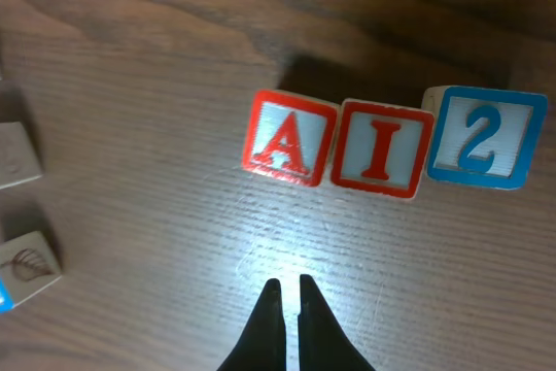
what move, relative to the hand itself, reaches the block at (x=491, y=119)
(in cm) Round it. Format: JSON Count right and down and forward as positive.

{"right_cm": 6, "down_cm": -5, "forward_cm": 3}

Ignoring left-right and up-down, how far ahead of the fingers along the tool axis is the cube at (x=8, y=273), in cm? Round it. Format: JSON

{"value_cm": 6}

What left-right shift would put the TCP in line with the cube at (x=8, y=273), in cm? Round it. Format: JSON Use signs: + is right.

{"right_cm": -14}

